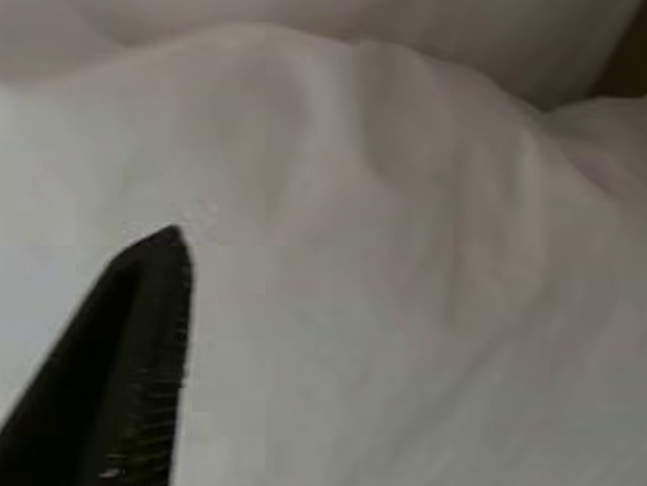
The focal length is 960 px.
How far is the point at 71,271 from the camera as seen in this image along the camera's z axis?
183 mm

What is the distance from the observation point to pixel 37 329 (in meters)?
0.190

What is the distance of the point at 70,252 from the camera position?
0.592 ft

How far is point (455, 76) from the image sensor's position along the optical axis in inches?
8.90

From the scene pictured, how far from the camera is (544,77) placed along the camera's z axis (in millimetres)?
362

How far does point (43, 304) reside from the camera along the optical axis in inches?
7.34
